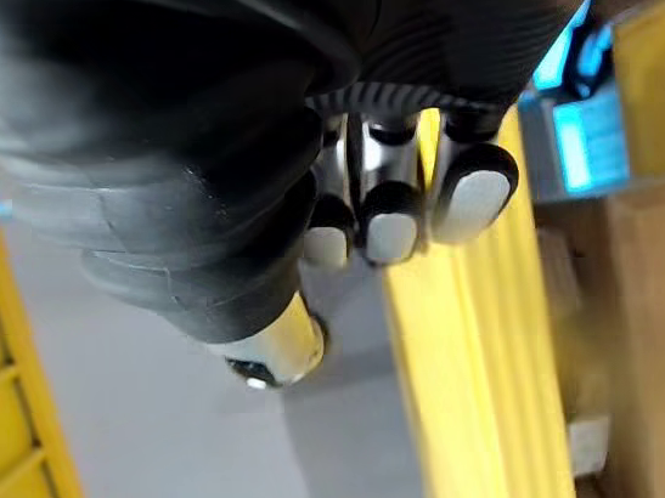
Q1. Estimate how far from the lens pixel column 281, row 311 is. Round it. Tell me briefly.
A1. 9 centimetres or so.

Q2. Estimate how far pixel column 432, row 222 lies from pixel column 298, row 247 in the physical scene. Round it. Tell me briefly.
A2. That's roughly 6 centimetres.

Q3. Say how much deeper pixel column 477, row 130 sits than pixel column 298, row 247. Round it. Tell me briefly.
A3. Roughly 2 centimetres farther from the camera.

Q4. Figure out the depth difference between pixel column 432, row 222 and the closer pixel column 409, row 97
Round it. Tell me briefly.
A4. Close to 4 centimetres.

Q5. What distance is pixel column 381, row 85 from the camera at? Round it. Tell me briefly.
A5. Estimated at 8 centimetres.

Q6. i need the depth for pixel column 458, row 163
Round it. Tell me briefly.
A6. I'd say 10 centimetres.

